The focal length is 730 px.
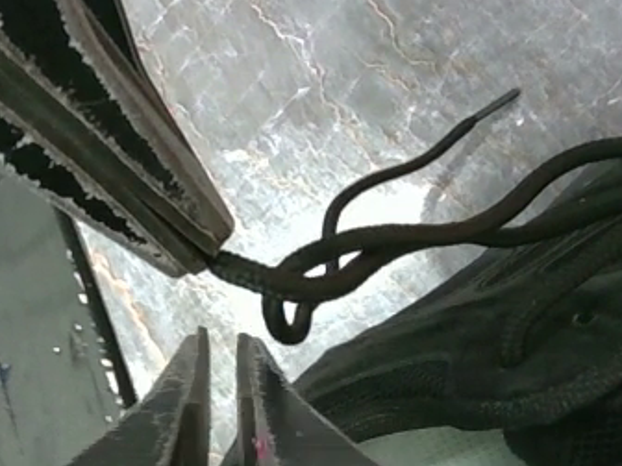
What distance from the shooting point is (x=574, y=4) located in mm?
242

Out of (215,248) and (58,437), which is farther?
(58,437)

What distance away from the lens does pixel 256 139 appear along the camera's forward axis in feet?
0.939

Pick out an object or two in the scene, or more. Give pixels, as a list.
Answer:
- lace [385, 243]

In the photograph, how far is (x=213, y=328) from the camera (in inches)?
11.22

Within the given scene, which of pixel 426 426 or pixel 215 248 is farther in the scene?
pixel 426 426

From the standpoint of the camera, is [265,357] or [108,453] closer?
[108,453]

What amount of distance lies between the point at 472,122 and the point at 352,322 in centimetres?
8.0

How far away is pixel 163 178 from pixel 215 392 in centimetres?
20.2

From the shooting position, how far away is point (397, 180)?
260 mm

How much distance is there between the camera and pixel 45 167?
0.082 metres

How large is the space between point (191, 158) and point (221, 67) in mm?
205

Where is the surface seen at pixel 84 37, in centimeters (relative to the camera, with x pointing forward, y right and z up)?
(7.6, -2.4, 2.1)

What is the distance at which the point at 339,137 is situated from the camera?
0.271 m

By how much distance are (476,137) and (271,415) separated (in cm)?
17.2

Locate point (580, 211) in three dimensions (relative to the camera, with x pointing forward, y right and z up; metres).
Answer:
(0.165, 0.058, 0.005)

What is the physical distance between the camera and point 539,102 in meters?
0.243

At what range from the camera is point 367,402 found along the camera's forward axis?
0.157 m
